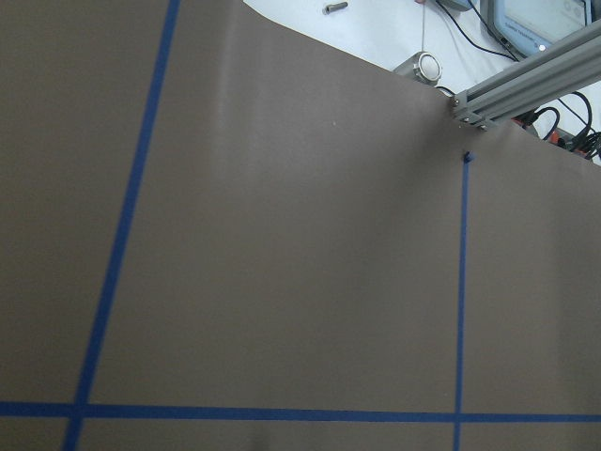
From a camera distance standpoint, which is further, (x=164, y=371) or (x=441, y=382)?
(x=441, y=382)

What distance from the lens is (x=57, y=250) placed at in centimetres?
34.1

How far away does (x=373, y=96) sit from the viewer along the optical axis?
52.1 centimetres

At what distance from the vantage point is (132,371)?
353mm

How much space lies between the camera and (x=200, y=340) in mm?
383

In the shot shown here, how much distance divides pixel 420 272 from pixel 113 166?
34.8 centimetres

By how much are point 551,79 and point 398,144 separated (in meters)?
0.178

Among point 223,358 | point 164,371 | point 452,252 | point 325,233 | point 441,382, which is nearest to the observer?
point 164,371

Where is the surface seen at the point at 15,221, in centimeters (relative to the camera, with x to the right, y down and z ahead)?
(-21.7, -0.5, 33.1)

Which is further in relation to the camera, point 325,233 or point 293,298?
point 325,233

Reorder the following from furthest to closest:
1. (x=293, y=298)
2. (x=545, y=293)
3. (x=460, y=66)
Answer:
(x=460, y=66) → (x=545, y=293) → (x=293, y=298)

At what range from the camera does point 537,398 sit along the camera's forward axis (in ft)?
1.896

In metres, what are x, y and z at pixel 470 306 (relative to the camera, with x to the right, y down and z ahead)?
(0.212, 0.098, 0.544)

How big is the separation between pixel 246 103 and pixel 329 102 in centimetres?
10.1

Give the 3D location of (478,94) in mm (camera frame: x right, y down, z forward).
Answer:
(224, -169, 551)

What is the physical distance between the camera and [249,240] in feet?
1.374

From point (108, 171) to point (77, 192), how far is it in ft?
0.098

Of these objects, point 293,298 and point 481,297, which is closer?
point 293,298

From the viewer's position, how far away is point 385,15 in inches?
27.44

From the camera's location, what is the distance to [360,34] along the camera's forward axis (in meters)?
0.663

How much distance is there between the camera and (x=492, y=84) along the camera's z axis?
20.90 inches

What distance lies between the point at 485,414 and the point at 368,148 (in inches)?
13.84

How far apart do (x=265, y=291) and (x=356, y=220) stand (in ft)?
0.440
